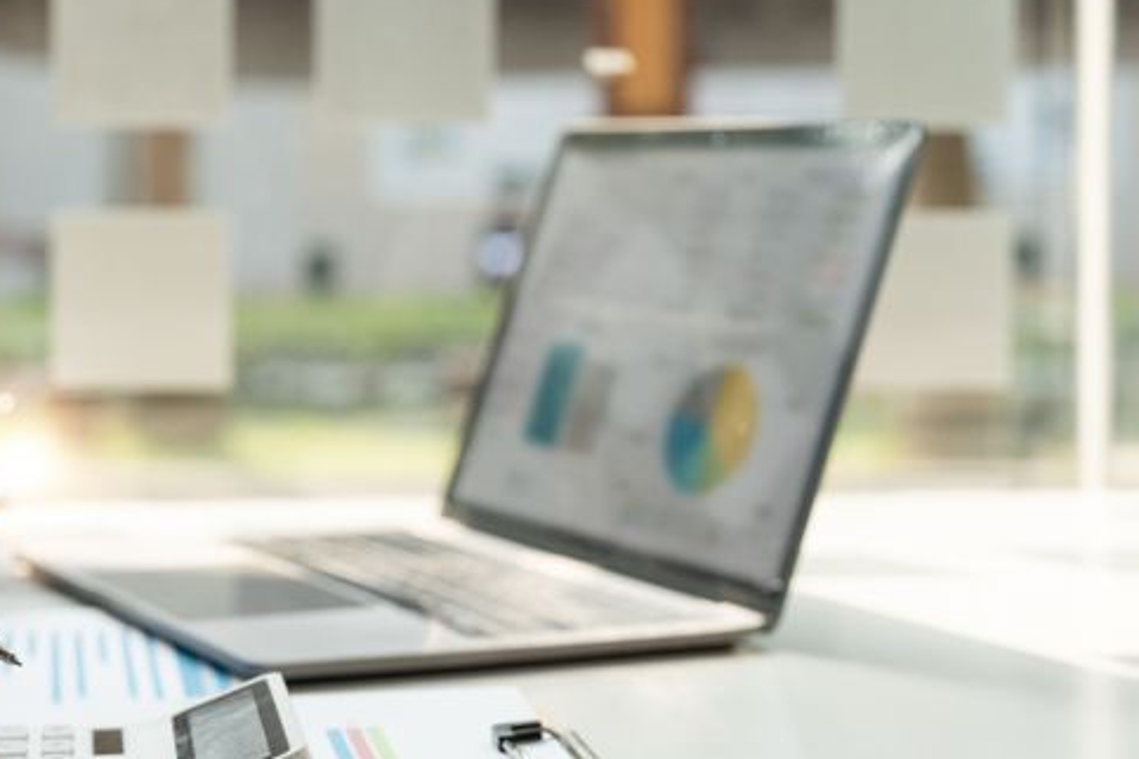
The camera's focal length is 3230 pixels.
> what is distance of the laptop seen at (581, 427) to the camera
119.8 centimeters
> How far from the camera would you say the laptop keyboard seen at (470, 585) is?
112.9 centimeters
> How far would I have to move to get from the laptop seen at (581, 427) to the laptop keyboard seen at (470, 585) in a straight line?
10.0 centimeters
